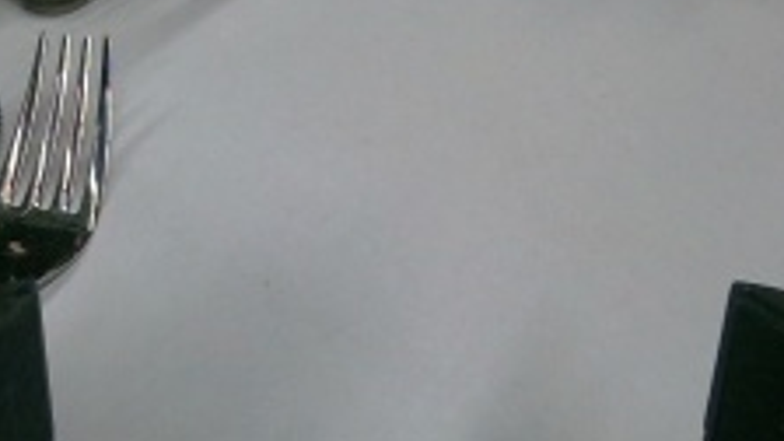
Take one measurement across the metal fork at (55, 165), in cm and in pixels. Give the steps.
Physical span ≈ 2.5 cm
Endpoints: (7, 151), (104, 181)
Span in the image = √((104 - 7)² + (181 - 151)²) = 102 px
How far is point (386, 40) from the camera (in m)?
0.220
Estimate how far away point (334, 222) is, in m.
0.175
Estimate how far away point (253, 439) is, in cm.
14.1
